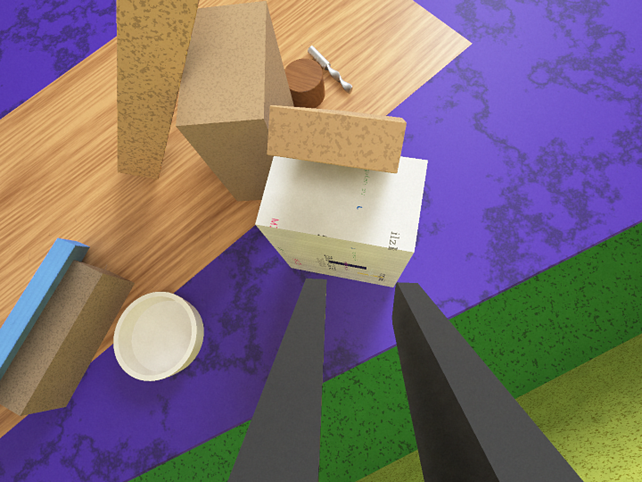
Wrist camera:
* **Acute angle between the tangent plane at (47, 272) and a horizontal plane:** 35°
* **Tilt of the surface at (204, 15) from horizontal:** 0°
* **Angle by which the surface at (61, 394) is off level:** 90°
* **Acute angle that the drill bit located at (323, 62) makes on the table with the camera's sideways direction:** 53°
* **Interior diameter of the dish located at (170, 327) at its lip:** 3 inches
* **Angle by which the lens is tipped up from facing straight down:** 17°
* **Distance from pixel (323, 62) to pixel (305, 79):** 2 inches
